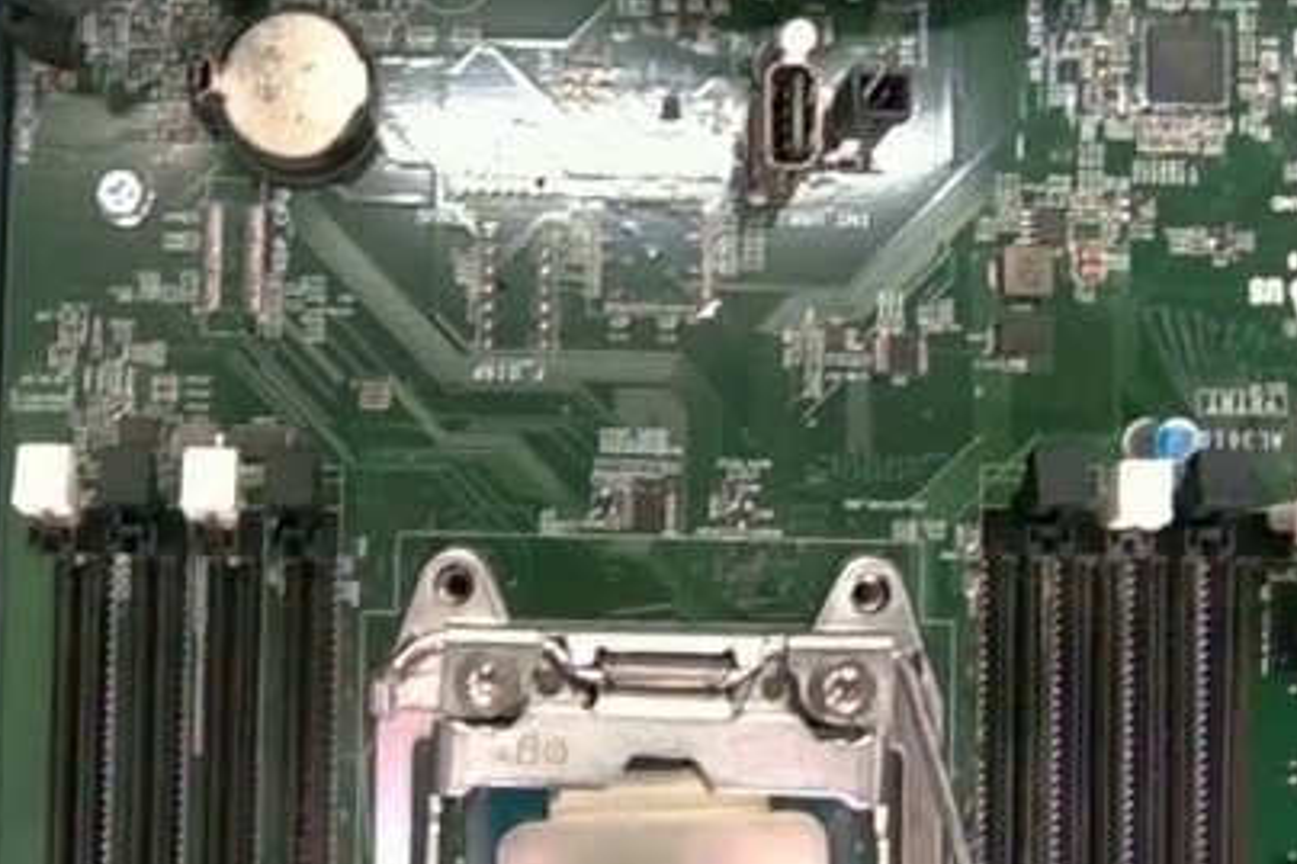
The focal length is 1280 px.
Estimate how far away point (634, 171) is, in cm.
17.5
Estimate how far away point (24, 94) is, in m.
0.17
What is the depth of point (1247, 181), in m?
0.17
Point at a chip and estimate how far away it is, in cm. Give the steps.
Position in the image: (1179, 52)
Edges: (1186, 20), (1186, 104)
Size in the image = 104 - 20 = 84 px
Real size ~ 1.2 cm
Distance = focal length * real size / size in the image = 1280 * 1.2 / 84 = 18.3 cm
